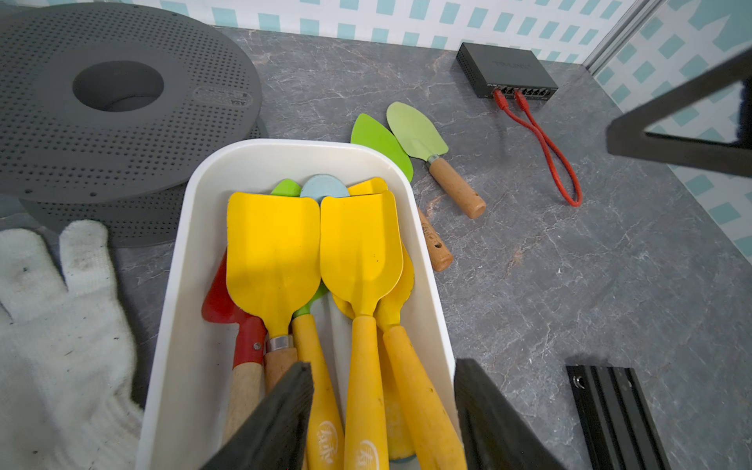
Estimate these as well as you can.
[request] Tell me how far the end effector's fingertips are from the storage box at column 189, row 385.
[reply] 12.6 centimeters away.
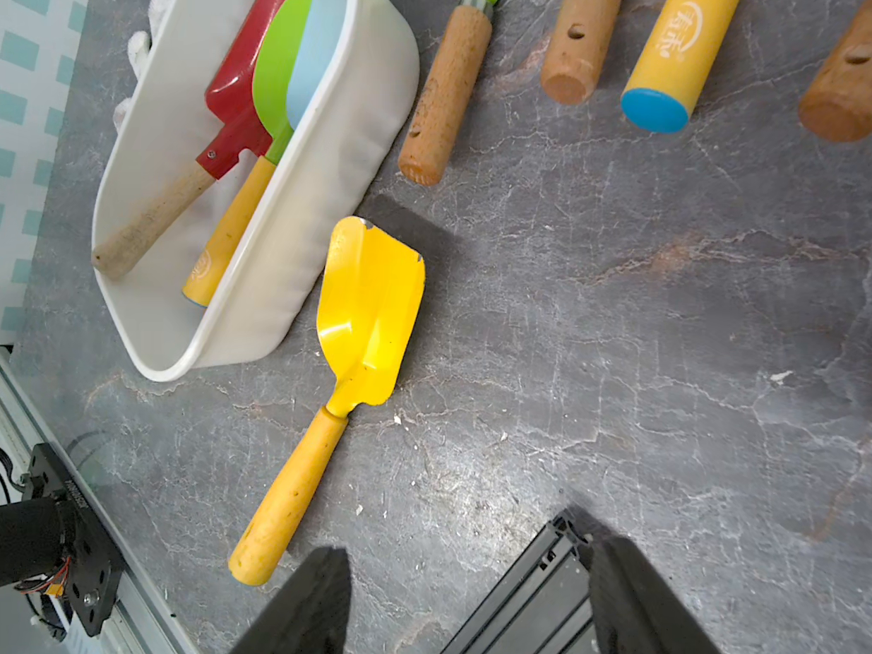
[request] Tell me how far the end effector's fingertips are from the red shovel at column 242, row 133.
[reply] 32.2 centimeters away.
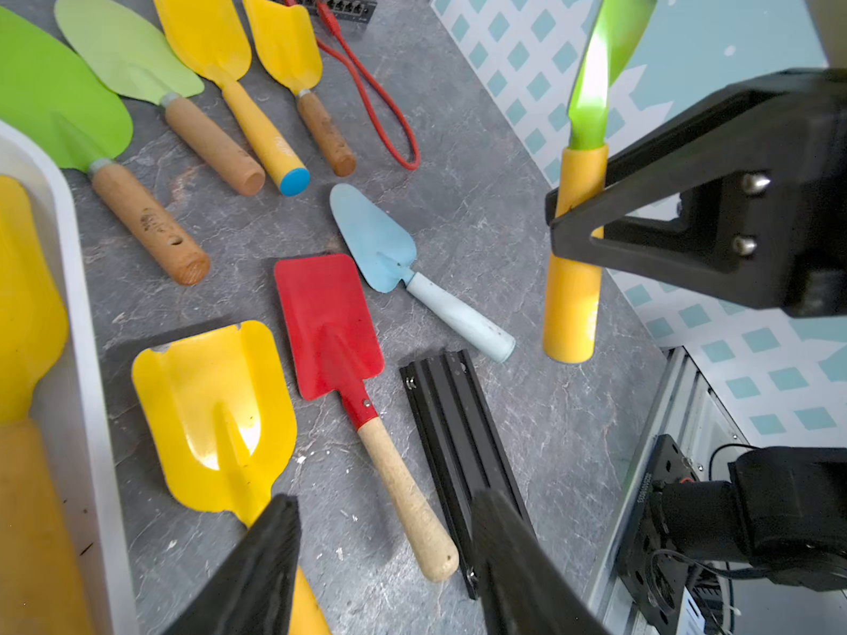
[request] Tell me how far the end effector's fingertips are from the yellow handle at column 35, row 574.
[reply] 14.1 centimeters away.
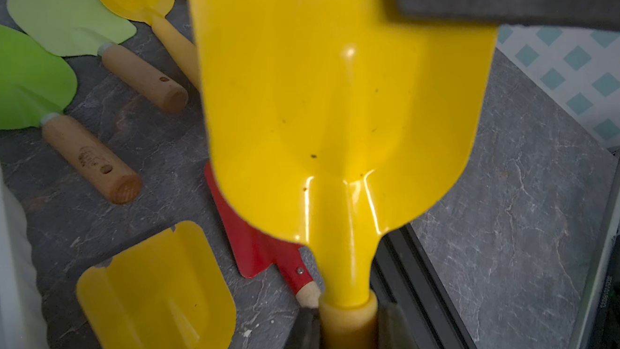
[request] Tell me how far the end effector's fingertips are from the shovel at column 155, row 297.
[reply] 16.0 centimeters away.
